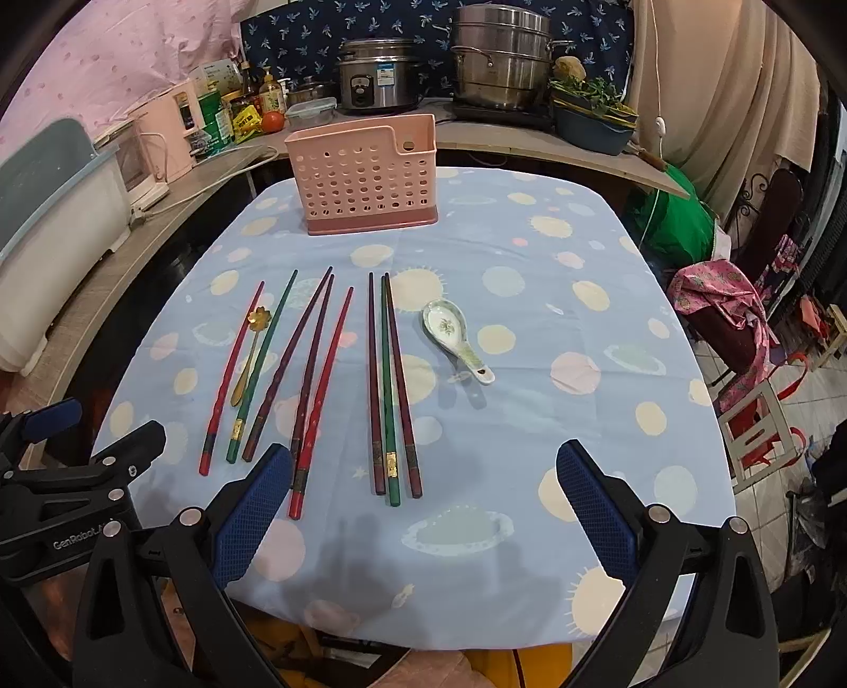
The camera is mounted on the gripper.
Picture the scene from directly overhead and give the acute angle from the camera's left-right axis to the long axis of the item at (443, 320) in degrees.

Approximately 75 degrees.

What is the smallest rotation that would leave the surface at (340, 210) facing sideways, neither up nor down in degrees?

Approximately 2 degrees.

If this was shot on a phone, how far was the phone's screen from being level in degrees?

Approximately 39 degrees.

